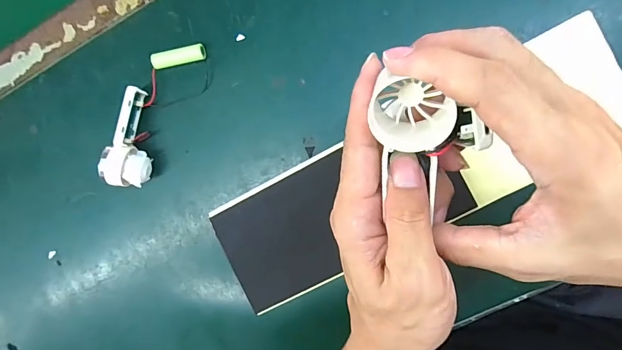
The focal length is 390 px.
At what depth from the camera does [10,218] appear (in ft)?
1.394

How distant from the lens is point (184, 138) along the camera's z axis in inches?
15.15

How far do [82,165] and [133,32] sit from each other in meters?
0.146

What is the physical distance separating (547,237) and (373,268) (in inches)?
3.23

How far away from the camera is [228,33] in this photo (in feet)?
1.214

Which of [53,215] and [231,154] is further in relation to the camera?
[53,215]

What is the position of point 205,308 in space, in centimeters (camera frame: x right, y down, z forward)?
(-10.5, 13.2, 39.0)

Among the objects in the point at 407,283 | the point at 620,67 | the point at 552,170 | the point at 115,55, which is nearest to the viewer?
the point at 552,170

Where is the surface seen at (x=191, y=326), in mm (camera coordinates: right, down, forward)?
(-120, 151, 394)

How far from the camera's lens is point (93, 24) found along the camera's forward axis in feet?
1.295

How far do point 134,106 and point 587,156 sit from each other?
0.362 m

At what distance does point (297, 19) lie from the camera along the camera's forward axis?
0.361 m

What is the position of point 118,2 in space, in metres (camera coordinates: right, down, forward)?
(-0.191, -0.170, 0.389)

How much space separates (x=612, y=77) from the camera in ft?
1.050

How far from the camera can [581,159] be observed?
0.155m

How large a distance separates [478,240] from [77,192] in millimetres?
396

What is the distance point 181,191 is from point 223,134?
0.235ft

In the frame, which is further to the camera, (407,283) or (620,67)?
(620,67)

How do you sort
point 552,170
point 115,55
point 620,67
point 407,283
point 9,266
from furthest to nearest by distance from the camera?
point 9,266
point 115,55
point 620,67
point 407,283
point 552,170

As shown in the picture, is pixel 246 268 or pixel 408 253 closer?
pixel 408 253

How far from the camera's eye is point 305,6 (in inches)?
14.11

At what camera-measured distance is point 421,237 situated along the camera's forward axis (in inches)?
7.63

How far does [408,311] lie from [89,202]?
0.354m
